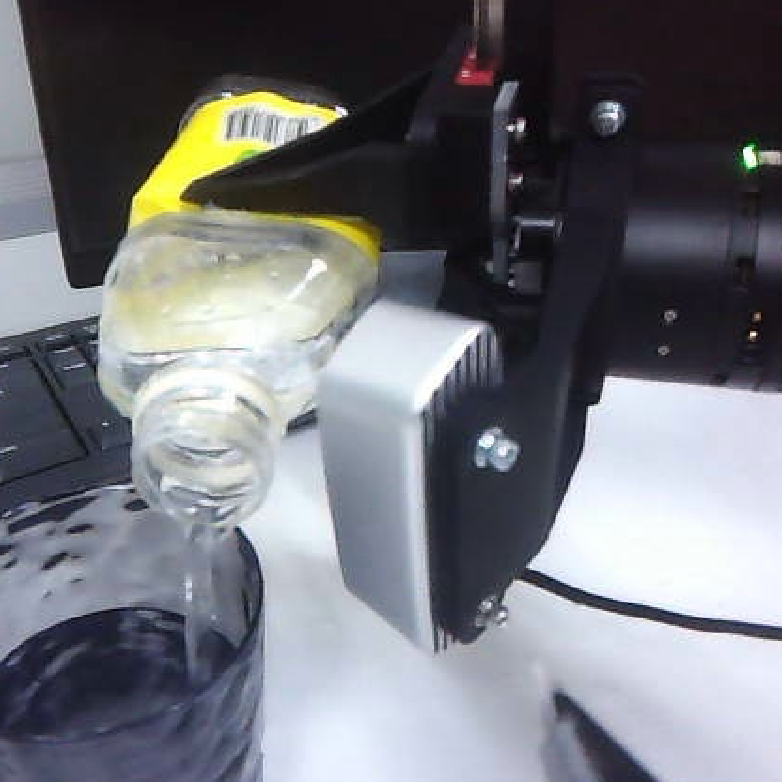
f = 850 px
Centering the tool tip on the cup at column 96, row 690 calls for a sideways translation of 4.7 cm left.
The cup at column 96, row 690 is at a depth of 23.6 cm.
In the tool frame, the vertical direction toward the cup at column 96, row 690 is down.
